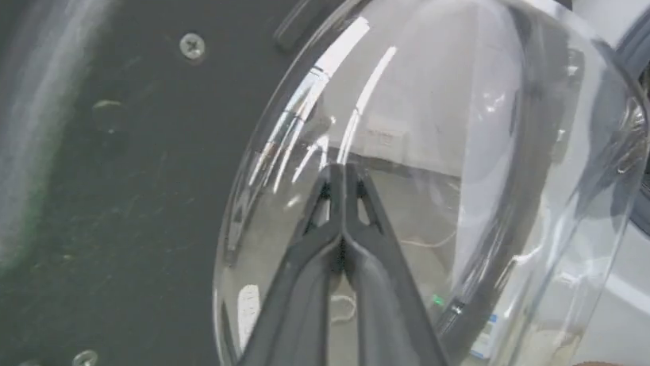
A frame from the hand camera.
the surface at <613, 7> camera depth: 339 mm
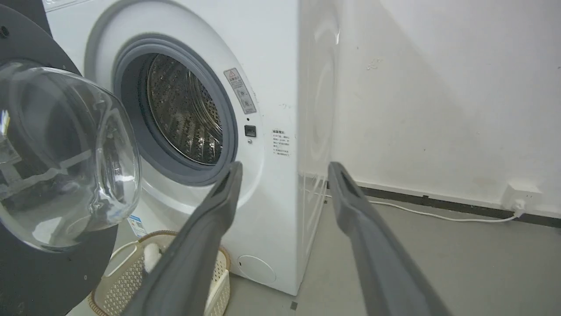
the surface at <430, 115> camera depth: 730 mm
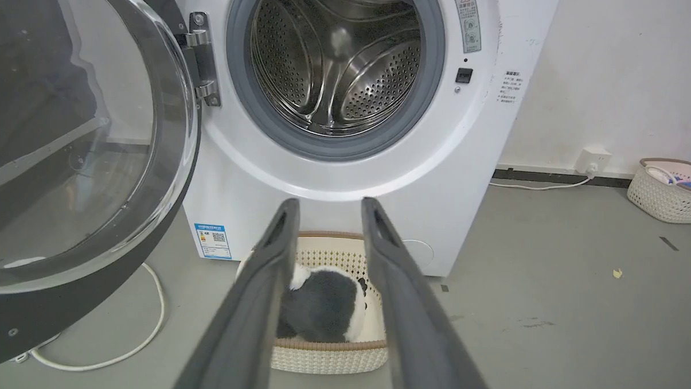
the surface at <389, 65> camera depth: 766 mm
